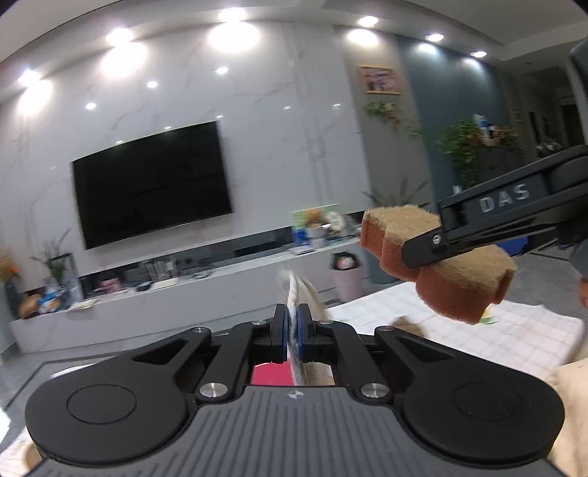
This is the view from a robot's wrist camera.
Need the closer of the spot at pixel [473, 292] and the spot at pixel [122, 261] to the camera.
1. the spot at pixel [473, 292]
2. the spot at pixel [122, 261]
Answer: 1
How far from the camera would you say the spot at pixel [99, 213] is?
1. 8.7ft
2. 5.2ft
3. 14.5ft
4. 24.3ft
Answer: 2
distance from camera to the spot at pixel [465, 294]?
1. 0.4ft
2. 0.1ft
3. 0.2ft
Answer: 1
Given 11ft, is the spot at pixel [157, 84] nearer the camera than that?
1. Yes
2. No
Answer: 1
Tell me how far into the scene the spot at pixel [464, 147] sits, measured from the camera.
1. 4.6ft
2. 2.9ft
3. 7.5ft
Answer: 3
